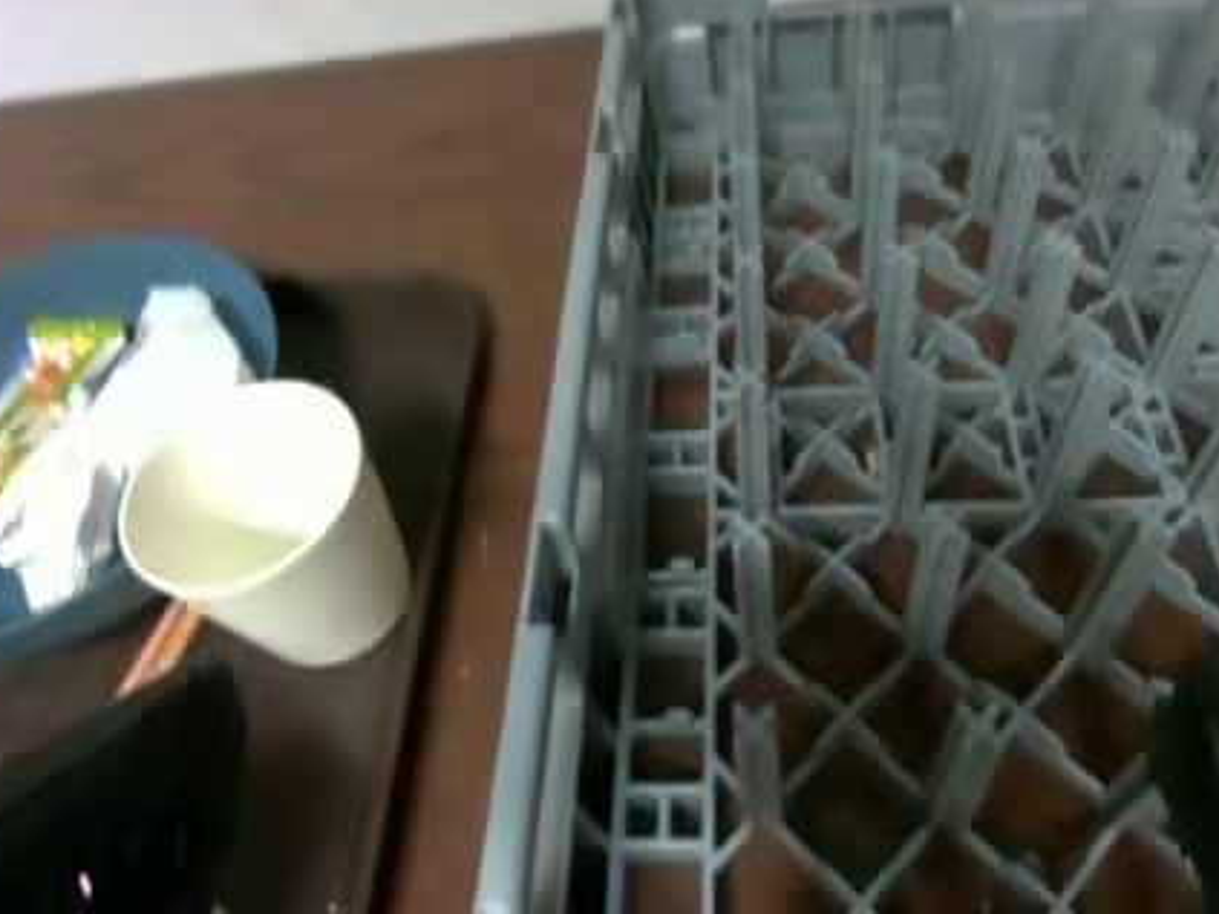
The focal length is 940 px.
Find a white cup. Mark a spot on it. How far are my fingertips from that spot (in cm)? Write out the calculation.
Where the fingertips would meet: at (683, 734), depth ≈ 9.5 cm
White cup: at (255, 520), depth ≈ 32.1 cm
Forward = object depth - fingertip depth = 32.1 - 9.5 = 22.6 cm
Right of the fingertips ≈ -14.8 cm
Down from the fingertips ≈ 1.0 cm
Straight-line distance = √(forward² + right² + down²) = √(22.6² + (-14.8)² + 1.0²) = 27.0 cm
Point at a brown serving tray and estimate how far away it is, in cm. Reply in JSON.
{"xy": [384, 338], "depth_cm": 43.4}
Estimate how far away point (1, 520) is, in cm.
35.4
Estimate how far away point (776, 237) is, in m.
0.436
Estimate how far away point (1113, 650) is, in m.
0.313
